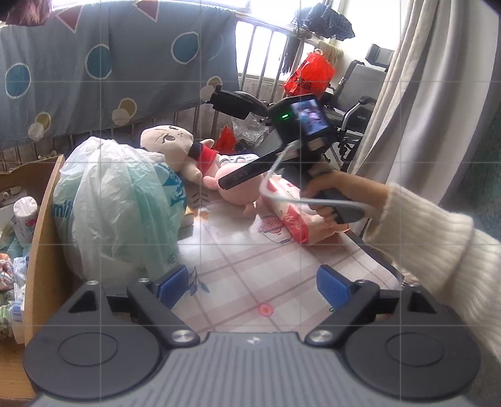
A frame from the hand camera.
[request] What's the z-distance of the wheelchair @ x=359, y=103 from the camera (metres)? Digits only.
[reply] 1.046
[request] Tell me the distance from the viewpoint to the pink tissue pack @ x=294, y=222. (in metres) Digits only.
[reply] 0.416
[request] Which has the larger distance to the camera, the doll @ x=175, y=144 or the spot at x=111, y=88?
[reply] spot at x=111, y=88
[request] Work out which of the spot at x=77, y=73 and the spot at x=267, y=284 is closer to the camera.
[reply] spot at x=267, y=284
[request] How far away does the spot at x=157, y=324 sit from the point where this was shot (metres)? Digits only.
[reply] 0.063
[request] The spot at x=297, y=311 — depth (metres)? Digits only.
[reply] 0.302
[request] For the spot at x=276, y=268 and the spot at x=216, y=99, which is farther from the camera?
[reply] spot at x=216, y=99
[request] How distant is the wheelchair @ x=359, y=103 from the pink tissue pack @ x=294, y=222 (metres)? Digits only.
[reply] 0.996
